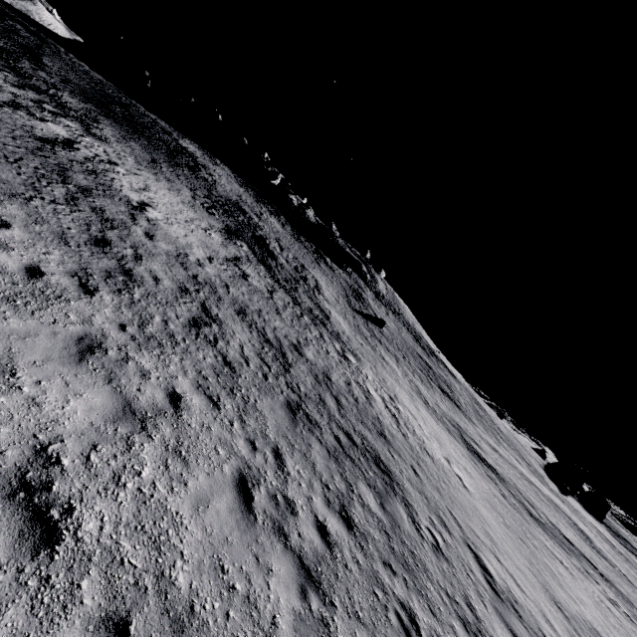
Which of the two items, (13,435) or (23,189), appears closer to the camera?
(13,435)

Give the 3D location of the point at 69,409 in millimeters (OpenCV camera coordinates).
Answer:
(-3773, 1378, 4820)

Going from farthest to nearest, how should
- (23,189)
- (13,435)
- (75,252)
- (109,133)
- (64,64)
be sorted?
(64,64), (109,133), (23,189), (75,252), (13,435)

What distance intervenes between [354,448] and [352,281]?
1835 inches

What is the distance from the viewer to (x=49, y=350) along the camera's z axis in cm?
546

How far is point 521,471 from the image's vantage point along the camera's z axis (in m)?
38.6

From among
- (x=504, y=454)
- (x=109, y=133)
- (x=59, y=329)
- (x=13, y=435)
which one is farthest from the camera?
(x=504, y=454)

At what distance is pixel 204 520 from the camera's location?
4.89 meters

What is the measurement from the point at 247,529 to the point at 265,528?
16.1 inches

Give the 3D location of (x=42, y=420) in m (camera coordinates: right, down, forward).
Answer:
(-3.82, 1.41, 4.40)

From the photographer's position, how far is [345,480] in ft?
29.0

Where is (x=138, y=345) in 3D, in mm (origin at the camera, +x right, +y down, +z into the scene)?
(-4140, 631, 7340)

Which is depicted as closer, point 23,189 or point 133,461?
point 133,461

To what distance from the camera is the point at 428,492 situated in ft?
41.1

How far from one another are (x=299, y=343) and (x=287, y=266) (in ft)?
55.3

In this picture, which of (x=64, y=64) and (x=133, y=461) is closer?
(x=133, y=461)

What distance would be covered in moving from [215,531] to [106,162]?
67.9 ft

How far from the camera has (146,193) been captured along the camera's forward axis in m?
18.9

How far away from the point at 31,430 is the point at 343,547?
5899 mm

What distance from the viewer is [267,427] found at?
8273mm

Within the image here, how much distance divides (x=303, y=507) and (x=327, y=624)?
2023 mm

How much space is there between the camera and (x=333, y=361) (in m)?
18.2

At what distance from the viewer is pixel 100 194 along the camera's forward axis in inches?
544
